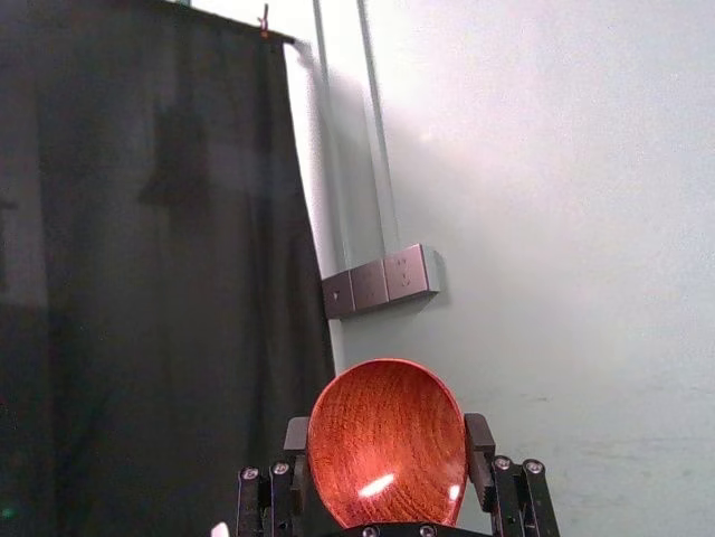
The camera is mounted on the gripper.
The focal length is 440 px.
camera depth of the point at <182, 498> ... 73.6cm
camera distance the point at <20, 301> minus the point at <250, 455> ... -13.1cm
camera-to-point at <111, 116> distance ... 82.9cm
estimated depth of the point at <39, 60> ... 78.1cm
